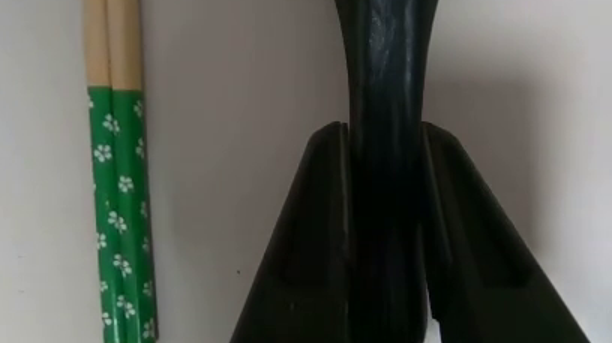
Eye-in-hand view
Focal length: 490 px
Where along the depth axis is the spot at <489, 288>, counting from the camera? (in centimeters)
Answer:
around 7.9 cm
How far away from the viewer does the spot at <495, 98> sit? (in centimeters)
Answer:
around 12.4 cm
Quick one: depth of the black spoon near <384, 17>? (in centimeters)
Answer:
around 9.4 cm
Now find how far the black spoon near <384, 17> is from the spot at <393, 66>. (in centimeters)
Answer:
around 1.0 cm
